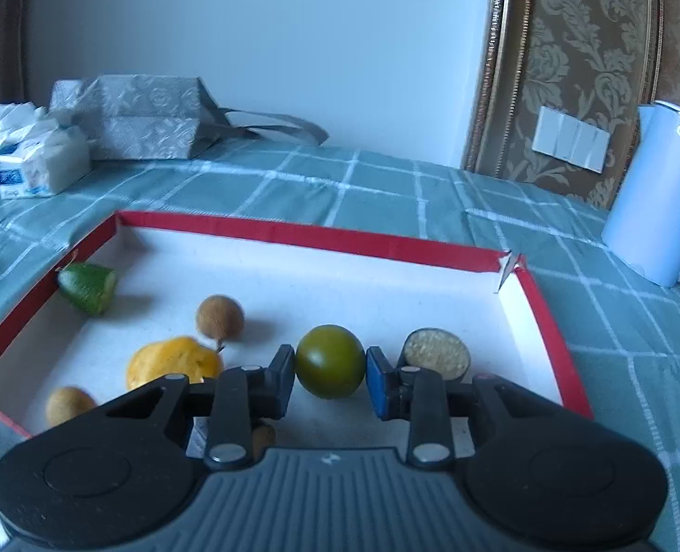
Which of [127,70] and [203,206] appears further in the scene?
[127,70]

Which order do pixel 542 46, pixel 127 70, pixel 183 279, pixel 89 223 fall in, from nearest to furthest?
pixel 183 279 < pixel 89 223 < pixel 542 46 < pixel 127 70

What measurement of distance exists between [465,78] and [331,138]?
292 millimetres

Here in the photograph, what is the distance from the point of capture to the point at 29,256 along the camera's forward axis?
22.6 cm

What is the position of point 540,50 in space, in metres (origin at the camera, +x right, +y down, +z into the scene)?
(0.369, -0.404, 0.450)

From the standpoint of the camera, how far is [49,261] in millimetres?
224

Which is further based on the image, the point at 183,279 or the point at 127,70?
the point at 127,70

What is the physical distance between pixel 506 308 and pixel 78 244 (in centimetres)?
31.5

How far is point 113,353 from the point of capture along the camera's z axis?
16.9cm

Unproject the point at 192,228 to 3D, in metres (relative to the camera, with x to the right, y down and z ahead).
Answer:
(-0.112, -0.036, 0.246)

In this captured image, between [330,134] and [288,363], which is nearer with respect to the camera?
[288,363]

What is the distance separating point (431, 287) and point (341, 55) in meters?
0.53

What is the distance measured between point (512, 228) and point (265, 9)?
599mm

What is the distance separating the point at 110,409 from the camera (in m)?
0.06

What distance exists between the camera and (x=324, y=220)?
0.33m

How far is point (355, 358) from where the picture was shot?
0.426ft

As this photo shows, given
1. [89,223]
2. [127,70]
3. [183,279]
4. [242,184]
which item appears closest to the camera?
[183,279]

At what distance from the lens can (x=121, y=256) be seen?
24.1 centimetres

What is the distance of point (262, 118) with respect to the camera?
49.9 centimetres

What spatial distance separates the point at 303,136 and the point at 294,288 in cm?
36.9

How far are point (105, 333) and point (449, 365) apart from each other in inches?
7.78

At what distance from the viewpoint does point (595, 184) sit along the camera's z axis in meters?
0.57

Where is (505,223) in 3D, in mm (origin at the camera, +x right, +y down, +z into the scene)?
(198, -62, 380)
